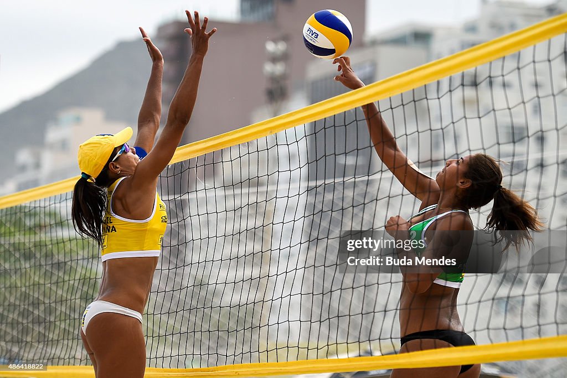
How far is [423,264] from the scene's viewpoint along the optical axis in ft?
19.3

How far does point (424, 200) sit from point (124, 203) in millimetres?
1599

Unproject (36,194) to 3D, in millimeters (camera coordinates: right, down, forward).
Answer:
(-2097, 47, 10859)

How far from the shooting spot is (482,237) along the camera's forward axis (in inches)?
265

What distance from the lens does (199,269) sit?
2030cm

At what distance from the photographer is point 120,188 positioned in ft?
21.5

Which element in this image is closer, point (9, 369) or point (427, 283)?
point (427, 283)

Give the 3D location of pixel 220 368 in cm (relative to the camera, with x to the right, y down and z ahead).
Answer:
(-39, 113, 802)

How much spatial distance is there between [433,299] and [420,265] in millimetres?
227

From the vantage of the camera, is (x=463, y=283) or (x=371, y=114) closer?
(x=371, y=114)

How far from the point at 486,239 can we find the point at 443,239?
0.94 metres

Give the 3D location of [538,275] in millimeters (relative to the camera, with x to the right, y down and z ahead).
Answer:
(4945, 1686, 24781)

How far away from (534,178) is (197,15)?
55.9 meters

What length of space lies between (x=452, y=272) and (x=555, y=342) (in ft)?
3.17

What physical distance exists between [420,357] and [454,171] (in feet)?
3.13

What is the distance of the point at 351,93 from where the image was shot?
6.93m

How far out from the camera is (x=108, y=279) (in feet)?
21.7

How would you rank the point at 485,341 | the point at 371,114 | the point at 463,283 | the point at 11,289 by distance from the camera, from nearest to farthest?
1. the point at 371,114
2. the point at 11,289
3. the point at 463,283
4. the point at 485,341

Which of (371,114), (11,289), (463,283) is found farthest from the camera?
(463,283)

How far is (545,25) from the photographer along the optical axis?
5492 millimetres

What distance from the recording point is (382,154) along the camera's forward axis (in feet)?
23.0

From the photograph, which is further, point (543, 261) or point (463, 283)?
point (463, 283)

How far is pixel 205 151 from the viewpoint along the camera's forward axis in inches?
335
